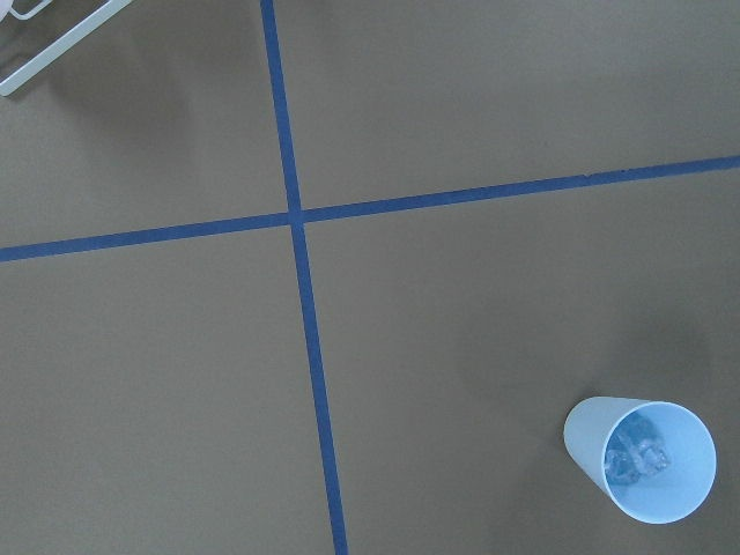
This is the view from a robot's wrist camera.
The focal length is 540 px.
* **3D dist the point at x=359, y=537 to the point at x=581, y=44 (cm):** 42.9
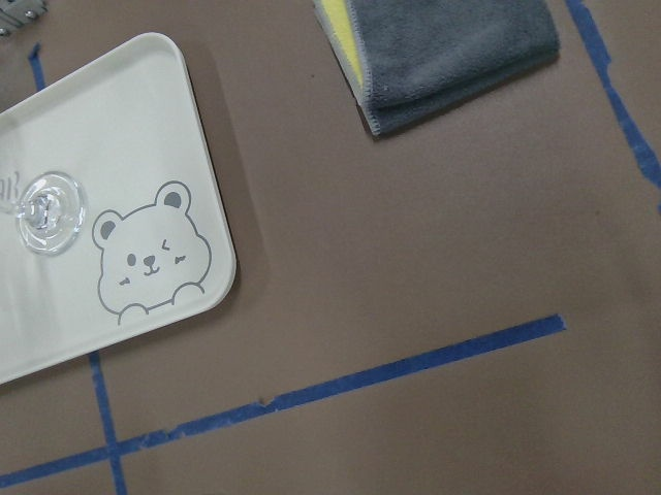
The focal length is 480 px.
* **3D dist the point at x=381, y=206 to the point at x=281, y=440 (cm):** 16.7
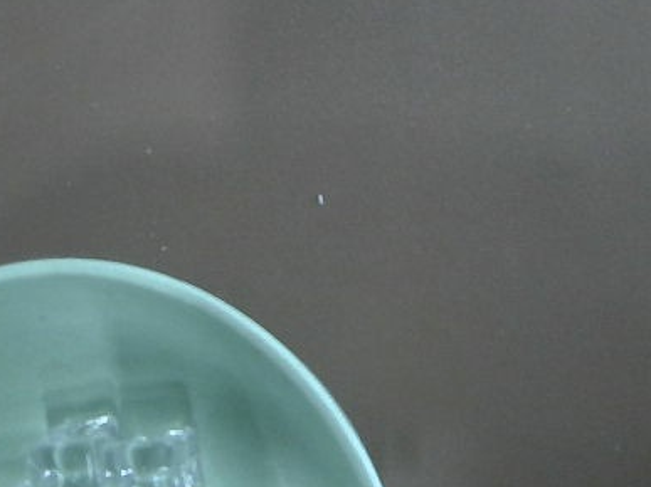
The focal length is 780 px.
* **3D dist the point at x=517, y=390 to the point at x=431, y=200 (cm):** 5.5
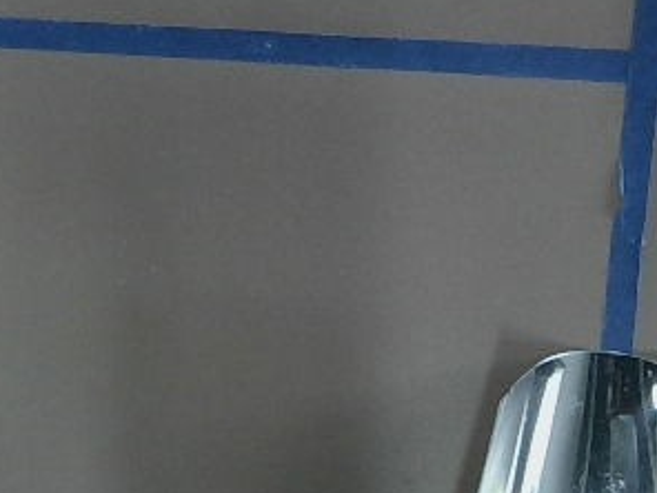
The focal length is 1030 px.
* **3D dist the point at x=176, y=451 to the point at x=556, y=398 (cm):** 12.7
